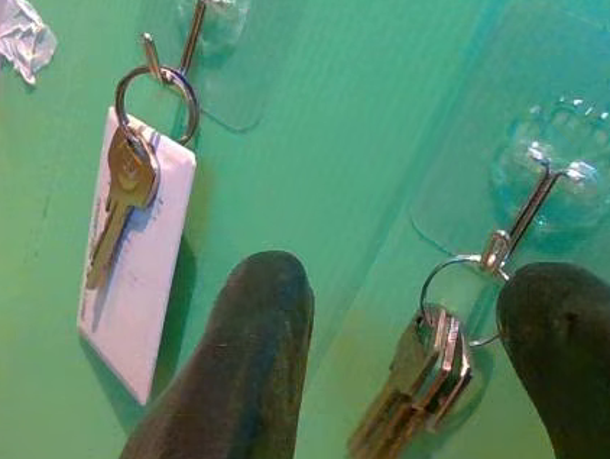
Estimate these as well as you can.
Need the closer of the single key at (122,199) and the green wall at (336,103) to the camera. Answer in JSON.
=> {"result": "green wall"}
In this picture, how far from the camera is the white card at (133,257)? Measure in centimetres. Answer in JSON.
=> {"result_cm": 18}
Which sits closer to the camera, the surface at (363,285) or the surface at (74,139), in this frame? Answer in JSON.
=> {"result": "surface at (363,285)"}
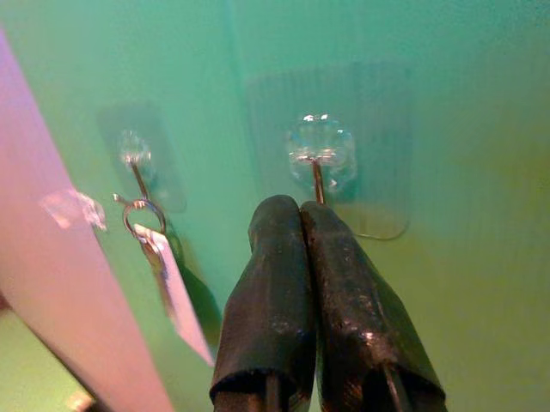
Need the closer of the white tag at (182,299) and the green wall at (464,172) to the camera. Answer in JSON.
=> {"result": "green wall"}
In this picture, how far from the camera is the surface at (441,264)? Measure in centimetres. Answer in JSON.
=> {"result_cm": 11}
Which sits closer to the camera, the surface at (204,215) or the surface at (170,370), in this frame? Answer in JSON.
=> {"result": "surface at (204,215)"}
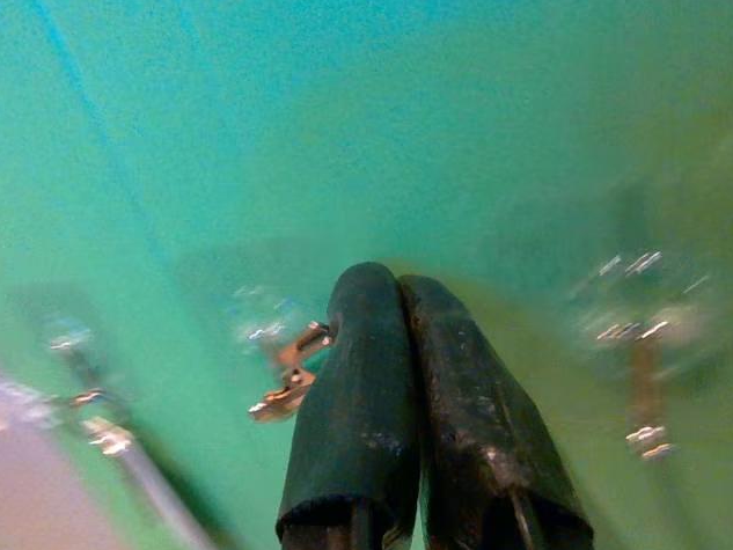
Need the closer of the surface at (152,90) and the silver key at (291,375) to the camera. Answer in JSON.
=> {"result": "surface at (152,90)"}
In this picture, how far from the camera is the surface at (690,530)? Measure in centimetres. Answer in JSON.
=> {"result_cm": 10}
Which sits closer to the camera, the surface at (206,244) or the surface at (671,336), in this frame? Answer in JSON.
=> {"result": "surface at (671,336)"}
